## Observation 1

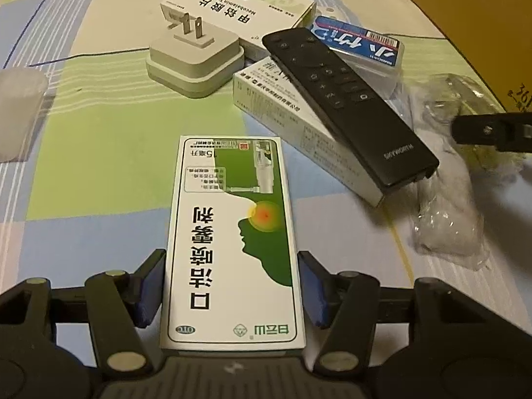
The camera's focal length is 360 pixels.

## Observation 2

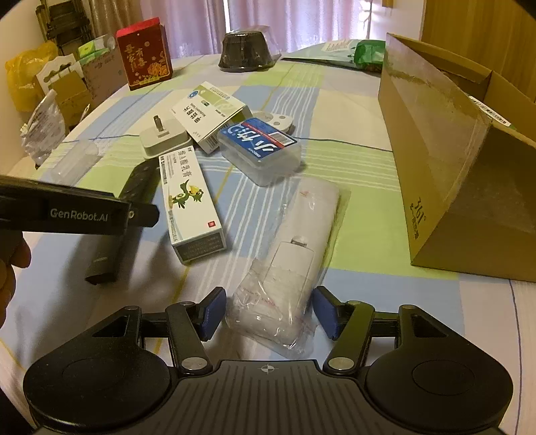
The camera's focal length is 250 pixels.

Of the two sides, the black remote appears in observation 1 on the right.
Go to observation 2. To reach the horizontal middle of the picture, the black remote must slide right.
